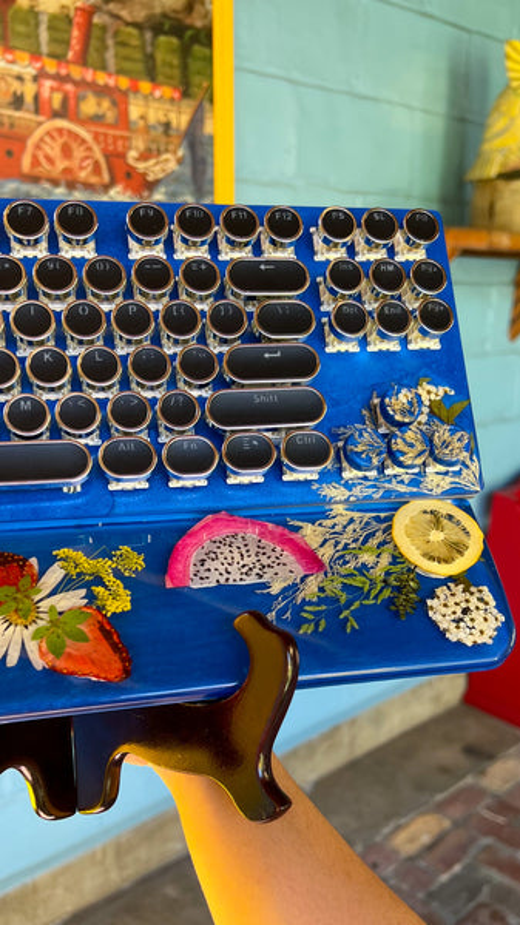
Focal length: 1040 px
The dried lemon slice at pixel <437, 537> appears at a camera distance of 423 mm.
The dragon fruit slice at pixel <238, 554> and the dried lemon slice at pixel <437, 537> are 83 mm apart.
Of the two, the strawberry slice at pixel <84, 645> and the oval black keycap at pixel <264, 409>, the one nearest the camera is the strawberry slice.
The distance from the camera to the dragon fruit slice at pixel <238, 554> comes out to 404 mm.
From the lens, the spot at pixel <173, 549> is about 401 mm away.
